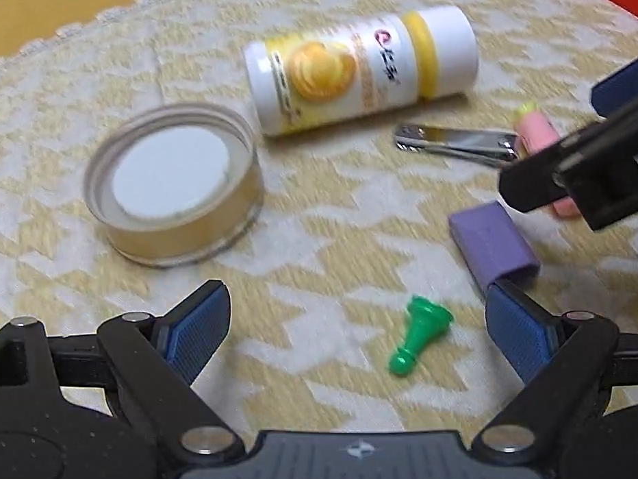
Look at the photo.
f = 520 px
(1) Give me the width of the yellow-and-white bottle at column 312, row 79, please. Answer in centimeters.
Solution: 4.3 centimeters
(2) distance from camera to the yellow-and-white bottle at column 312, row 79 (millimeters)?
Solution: 219 millimeters
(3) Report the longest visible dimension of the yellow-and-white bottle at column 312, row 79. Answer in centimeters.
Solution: 10.6 centimeters
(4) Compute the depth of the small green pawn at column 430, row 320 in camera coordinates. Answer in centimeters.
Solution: 16.4 centimeters
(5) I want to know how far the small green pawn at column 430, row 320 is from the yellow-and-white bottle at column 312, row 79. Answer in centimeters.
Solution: 11.3 centimeters
